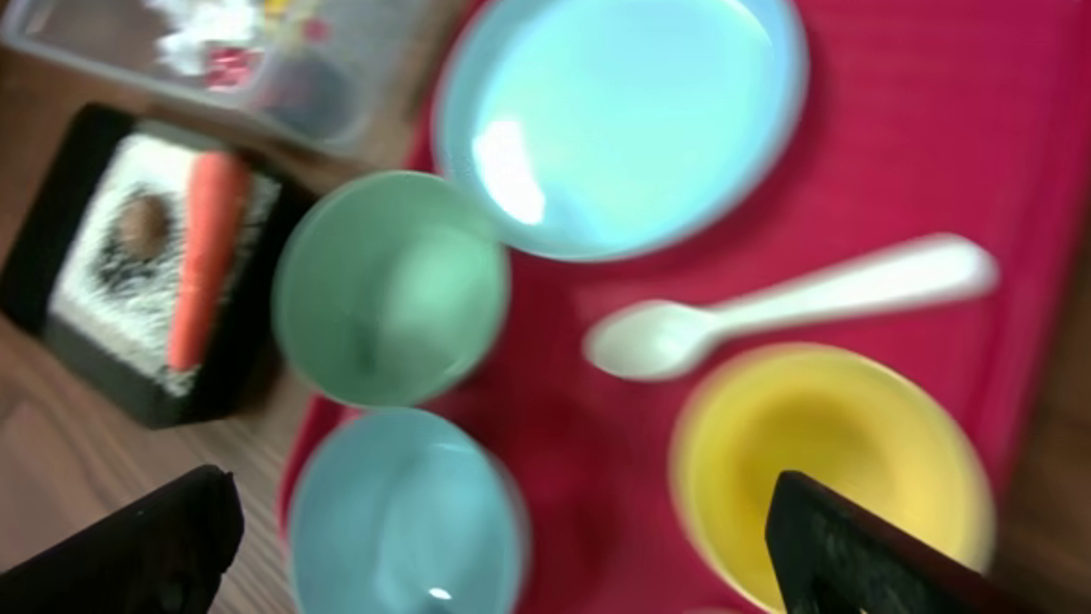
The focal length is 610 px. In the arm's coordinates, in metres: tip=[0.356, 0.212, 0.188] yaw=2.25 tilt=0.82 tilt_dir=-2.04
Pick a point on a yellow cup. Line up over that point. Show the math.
Yellow cup: pixel (830, 456)
Spot straight below the gripper: (676, 477)
Gap right in the picture ≈ 0.061 m
Gap up in the picture ≈ 0.010 m
Picture right, in the arm's axes = (cos(yaw), sin(yaw)) = (cos(2.25), sin(2.25)) = (-0.628, 0.778)
Picture up, in the arm's axes = (-sin(yaw), cos(yaw)) = (-0.778, -0.628)
Move = gap right * picture right + gap up * picture up = 0.061 * (-0.628, 0.778) + 0.010 * (-0.778, -0.628) = (-0.046, 0.041) m
New position = tip + move = (0.356, 0.212) + (-0.046, 0.041) = (0.310, 0.253) m
Distance to move = sqrt((-0.046)^2 + 0.041^2) = 0.062 m
Lined up already (within 0.02 m)? 0.062 >= 0.02, so no
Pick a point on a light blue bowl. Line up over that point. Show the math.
Light blue bowl: pixel (407, 519)
Spot straight below the gripper: (676, 477)
Gap right in the picture ≈ -0.139 m
Gap up in the picture ≈ -0.023 m
Picture right, in the arm's axes = (cos(yaw), sin(yaw)) = (cos(2.25), sin(2.25)) = (-0.628, 0.778)
Picture up, in the arm's axes = (-sin(yaw), cos(yaw)) = (-0.778, -0.628)
Move = gap right * picture right + gap up * picture up = -0.139 * (-0.628, 0.778) + (-0.023) * (-0.778, -0.628) = (0.105, -0.094) m
New position = tip + move = (0.356, 0.212) + (0.105, -0.094) = (0.461, 0.118) m
Distance to move = sqrt(0.105^2 + (-0.094)^2) = 0.141 m
Lined up already (within 0.02 m)? 0.141 >= 0.02, so no
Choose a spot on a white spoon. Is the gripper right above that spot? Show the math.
White spoon: pixel (784, 307)
Spot straight below the gripper: (676, 477)
Gap right in the picture ≈ 0.052 m
Gap up in the picture ≈ 0.070 m
Picture right, in the arm's axes = (cos(yaw), sin(yaw)) = (cos(2.25), sin(2.25)) = (-0.628, 0.778)
Picture up, in the arm's axes = (-sin(yaw), cos(yaw)) = (-0.778, -0.628)
Move = gap right * picture right + gap up * picture up = 0.052 * (-0.628, 0.778) + 0.070 * (-0.778, -0.628) = (-0.087, -0.004) m
New position = tip + move = (0.356, 0.212) + (-0.087, -0.004) = (0.269, 0.208) m
Distance to move = sqrt((-0.087)^2 + (-0.004)^2) = 0.087 m
Lined up (within 0.02 m)? 0.087 >= 0.02, so no
